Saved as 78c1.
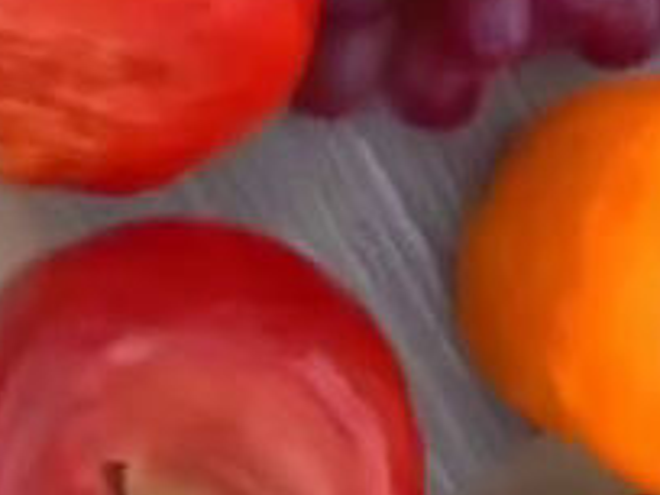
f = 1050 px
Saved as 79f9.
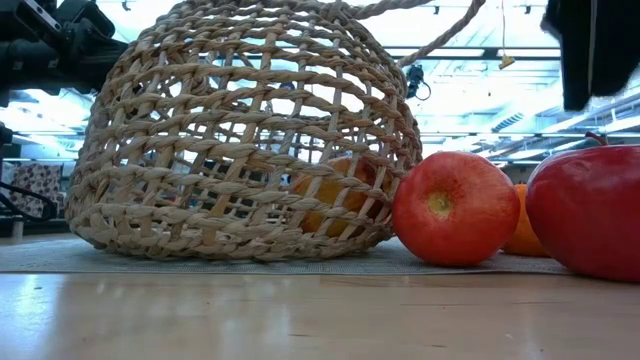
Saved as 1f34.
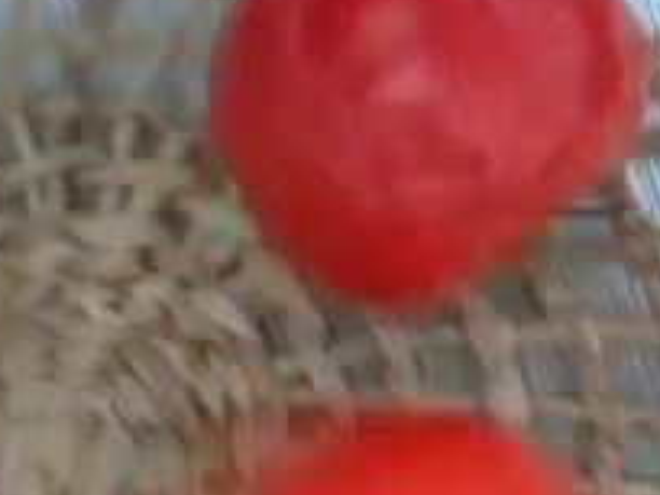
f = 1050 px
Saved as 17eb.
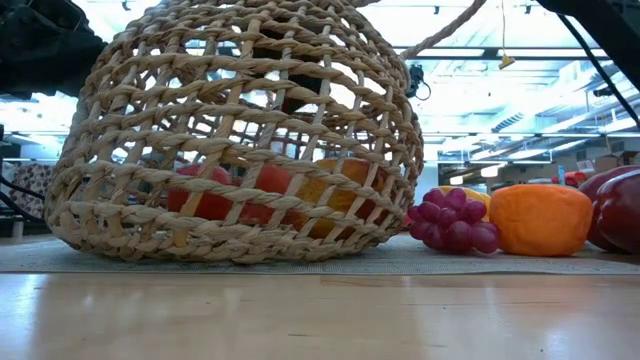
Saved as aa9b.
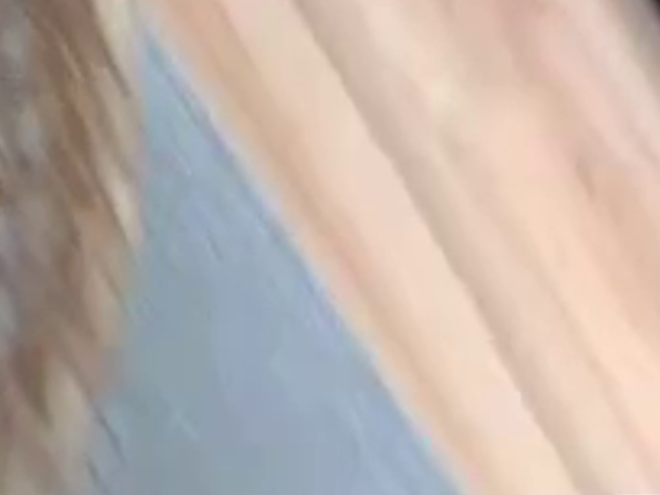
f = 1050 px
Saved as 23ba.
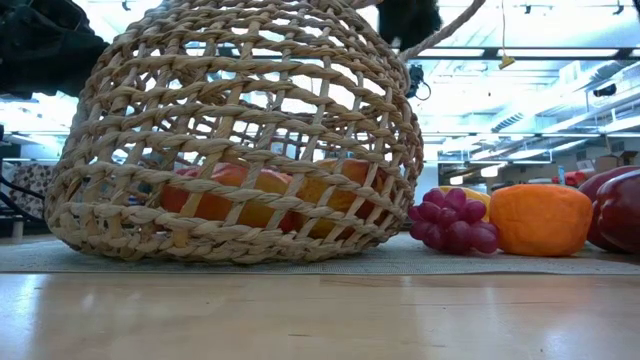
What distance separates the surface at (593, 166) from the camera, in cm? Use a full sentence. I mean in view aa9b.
Relative to the camera, the surface at (593, 166) sits at a depth of 41.9 centimeters.
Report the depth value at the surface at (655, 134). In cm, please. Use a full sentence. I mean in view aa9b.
Seen from the camera, the surface at (655, 134) lies at a depth of 43.0 centimeters.
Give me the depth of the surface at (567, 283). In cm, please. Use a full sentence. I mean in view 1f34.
Measured from the camera, the surface at (567, 283) is 24.1 centimeters away.
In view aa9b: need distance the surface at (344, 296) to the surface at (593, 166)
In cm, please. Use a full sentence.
The distance separating the surface at (344, 296) and the surface at (593, 166) is roughly 11.4 centimeters.
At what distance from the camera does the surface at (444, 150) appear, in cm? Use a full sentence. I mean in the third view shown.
The distance between the camera and the surface at (444, 150) comes out to 17.1 centimeters.
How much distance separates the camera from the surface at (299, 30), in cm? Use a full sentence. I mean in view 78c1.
The camera sees the surface at (299, 30) at a depth of 14.1 centimeters.
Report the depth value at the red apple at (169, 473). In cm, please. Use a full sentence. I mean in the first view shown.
Measured from the camera, the red apple at (169, 473) is 13.2 centimeters away.
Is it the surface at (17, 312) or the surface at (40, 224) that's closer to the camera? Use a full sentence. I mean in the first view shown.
Comparing the surface at (17, 312) with the surface at (40, 224), the nearer to the camera is the surface at (17, 312).
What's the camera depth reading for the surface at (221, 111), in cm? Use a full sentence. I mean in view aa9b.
From where the picture was taken, the surface at (221, 111) is about 37.7 centimeters away.
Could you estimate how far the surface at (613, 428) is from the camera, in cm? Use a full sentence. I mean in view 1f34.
Along the camera's viewing axis, the surface at (613, 428) is 23.7 centimeters out.
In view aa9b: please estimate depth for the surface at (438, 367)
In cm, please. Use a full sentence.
The surface at (438, 367) appears at a camera distance of 38.1 centimeters.
